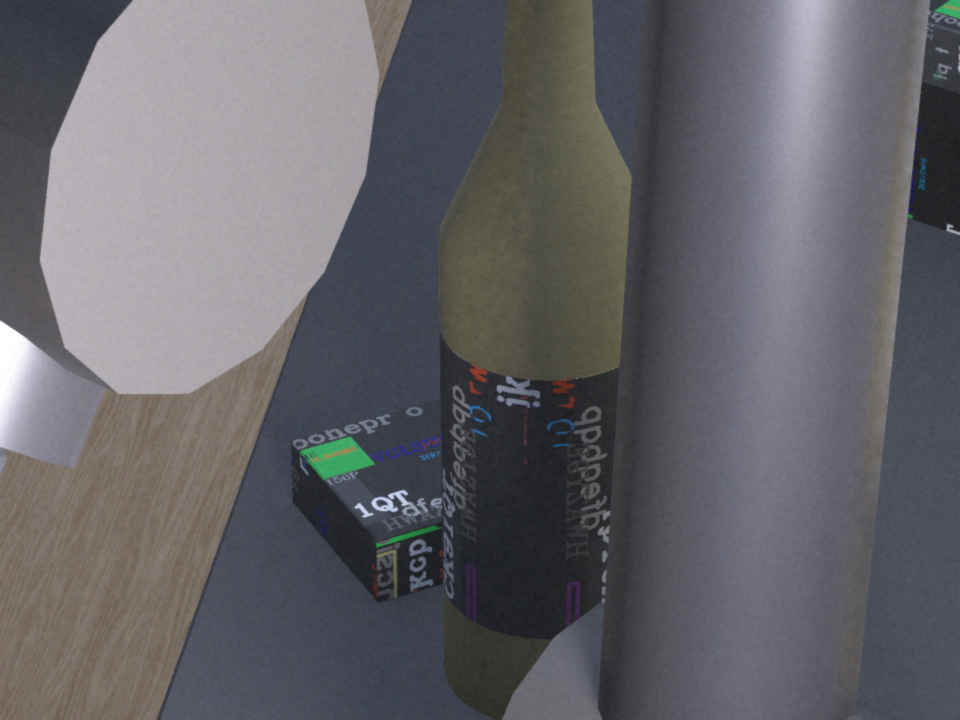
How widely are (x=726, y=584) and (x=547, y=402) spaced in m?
0.26

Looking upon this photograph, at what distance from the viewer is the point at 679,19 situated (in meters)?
0.95

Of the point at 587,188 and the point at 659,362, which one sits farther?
the point at 587,188

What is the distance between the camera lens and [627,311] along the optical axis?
3.315ft

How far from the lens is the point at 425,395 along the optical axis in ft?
5.03

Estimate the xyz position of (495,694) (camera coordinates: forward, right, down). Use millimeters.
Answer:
(1339, 6, 122)

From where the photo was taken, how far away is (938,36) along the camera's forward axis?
160.1cm

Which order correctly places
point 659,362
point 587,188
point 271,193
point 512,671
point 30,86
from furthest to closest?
1. point 512,671
2. point 587,188
3. point 659,362
4. point 271,193
5. point 30,86

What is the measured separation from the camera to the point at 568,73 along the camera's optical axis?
1.23m

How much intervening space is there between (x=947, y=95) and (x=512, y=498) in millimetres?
411

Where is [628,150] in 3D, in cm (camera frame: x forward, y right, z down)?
(171.2, 6.9, -9.8)

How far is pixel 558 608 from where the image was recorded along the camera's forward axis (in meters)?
1.31

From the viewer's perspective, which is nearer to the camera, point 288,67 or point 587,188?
point 288,67

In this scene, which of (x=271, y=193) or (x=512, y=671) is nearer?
(x=271, y=193)

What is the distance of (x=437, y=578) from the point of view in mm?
1414

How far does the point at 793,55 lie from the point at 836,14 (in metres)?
0.01

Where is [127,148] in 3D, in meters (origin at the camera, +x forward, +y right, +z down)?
(0.707, -0.068, -0.041)

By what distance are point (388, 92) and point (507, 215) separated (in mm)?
530

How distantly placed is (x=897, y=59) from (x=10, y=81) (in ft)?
1.06

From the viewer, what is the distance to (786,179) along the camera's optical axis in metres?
0.96

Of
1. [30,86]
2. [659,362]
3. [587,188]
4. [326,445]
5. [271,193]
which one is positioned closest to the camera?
[30,86]

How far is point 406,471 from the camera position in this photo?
1429 mm

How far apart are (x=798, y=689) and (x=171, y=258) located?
362 mm
